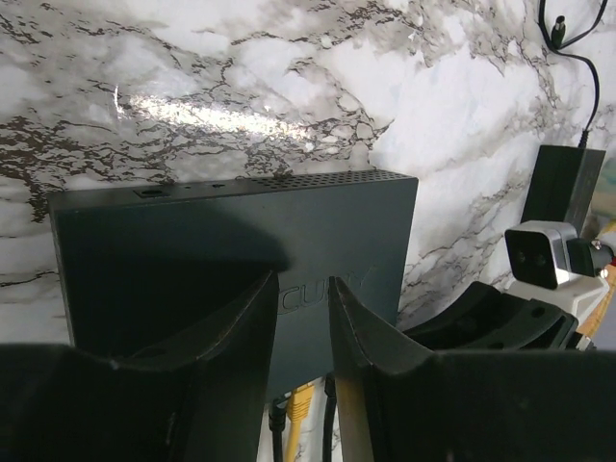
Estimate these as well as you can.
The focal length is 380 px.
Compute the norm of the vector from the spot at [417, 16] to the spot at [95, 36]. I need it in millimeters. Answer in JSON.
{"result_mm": 156}
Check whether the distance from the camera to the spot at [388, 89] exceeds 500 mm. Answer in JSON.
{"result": false}
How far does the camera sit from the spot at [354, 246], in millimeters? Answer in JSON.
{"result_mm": 178}
